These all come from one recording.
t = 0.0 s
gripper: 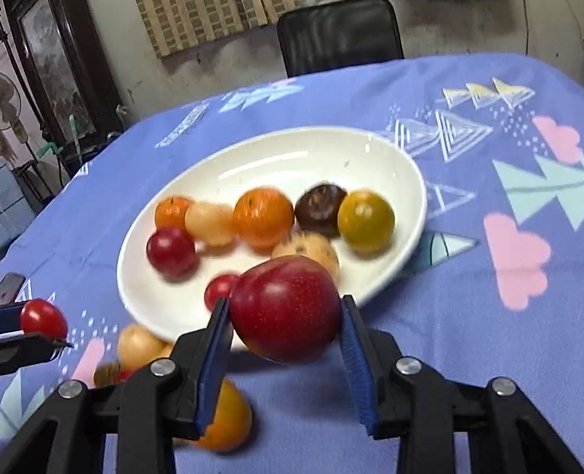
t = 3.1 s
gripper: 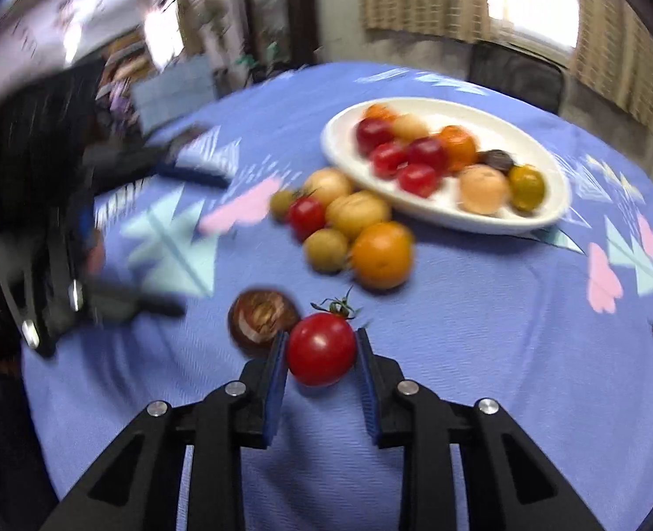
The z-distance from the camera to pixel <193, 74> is 87 cm.
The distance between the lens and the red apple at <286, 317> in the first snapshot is 10 cm.
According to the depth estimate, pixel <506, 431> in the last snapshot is 5 cm from the camera.
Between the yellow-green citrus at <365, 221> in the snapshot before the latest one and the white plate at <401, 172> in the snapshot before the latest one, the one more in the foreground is the yellow-green citrus.
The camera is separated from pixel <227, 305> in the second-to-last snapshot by 11 cm.
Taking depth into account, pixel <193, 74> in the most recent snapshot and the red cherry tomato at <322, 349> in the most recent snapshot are 131 cm apart.
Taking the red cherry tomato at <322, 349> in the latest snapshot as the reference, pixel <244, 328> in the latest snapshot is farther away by 4 cm.
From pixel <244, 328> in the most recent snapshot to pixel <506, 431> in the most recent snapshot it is 13 cm.
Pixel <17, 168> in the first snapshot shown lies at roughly 206 cm from the camera.
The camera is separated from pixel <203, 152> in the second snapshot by 32 cm.
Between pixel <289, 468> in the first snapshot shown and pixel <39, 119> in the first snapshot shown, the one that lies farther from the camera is pixel <39, 119> in the first snapshot shown.
